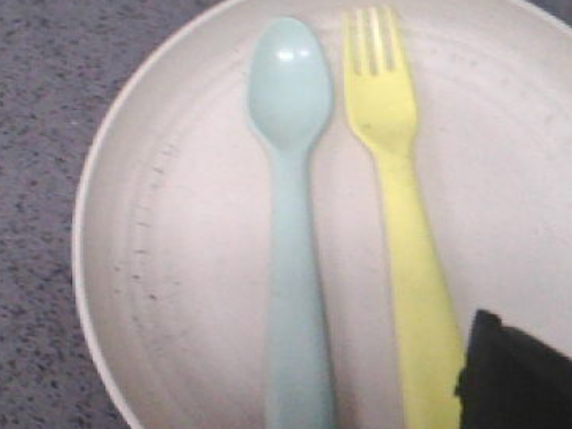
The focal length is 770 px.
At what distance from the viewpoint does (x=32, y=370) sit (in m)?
0.268

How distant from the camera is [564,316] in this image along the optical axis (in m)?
0.264

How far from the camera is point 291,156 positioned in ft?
0.917

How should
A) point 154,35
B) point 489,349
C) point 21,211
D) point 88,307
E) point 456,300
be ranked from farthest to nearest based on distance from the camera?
point 154,35, point 21,211, point 456,300, point 88,307, point 489,349

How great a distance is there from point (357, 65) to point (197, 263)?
95 mm

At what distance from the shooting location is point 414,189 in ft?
0.896

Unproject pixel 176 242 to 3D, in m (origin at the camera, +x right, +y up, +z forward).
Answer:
(-0.040, -0.010, 0.279)

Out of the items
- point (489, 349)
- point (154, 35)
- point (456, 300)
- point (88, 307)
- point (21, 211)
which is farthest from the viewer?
point (154, 35)

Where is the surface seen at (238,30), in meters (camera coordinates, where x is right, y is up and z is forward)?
(-0.018, 0.069, 0.290)

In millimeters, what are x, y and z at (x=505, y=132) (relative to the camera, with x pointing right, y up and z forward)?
(78, 29, 286)

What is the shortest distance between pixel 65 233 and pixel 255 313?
0.260ft

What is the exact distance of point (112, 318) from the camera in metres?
0.255

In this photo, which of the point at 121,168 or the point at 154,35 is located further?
the point at 154,35

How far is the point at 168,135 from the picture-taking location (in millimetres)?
286

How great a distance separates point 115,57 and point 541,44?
0.161 metres

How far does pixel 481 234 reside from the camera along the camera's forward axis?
27.5 centimetres

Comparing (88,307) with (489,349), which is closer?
(489,349)

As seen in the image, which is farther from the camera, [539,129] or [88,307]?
[539,129]

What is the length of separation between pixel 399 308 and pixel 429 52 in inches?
3.91

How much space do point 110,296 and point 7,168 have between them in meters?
0.076

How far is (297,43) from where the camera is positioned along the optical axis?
0.290 m

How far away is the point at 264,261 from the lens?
277 mm
